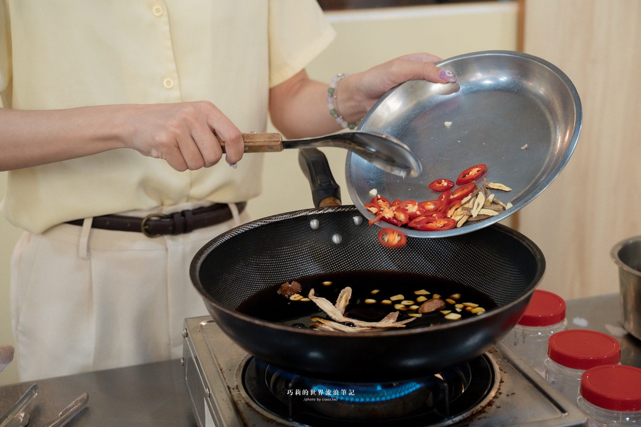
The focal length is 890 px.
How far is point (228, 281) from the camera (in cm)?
88.7
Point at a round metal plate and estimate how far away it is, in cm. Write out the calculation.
Location: (474, 131)
Opposite edges: (345, 171), (578, 99)
Apparent span = sqrt((578 - 345)^2 + (171 - 99)^2) = 244 px
True span: about 25.7 cm
Depth = focal length * true span / apparent span = 890 * 25.7 / 244 = 93.7 cm
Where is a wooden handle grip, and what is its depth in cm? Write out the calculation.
Location: (258, 142)
Opposite edges: (218, 141), (282, 143)
Apparent span = sqrt((282 - 218)^2 + (143 - 141)^2) = 64 px
True span: about 6.2 cm
Depth = focal length * true span / apparent span = 890 * 6.2 / 64 = 86.2 cm
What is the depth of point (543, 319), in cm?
89.4
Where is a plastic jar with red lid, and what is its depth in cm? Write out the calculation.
Location: (538, 328)
Opposite edges: (525, 360), (553, 293)
Apparent span = sqrt((553 - 525)^2 + (360 - 293)^2) = 73 px
True span: about 7.5 cm
Depth = focal length * true span / apparent span = 890 * 7.5 / 73 = 91.4 cm
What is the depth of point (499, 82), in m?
0.946
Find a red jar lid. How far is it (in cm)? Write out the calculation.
Location: (583, 349)
Opposite edges: (547, 346), (620, 351)
Apparent span = sqrt((620 - 547)^2 + (351 - 346)^2) = 73 px
True span: about 6.8 cm
Depth = focal length * true span / apparent span = 890 * 6.8 / 73 = 82.9 cm
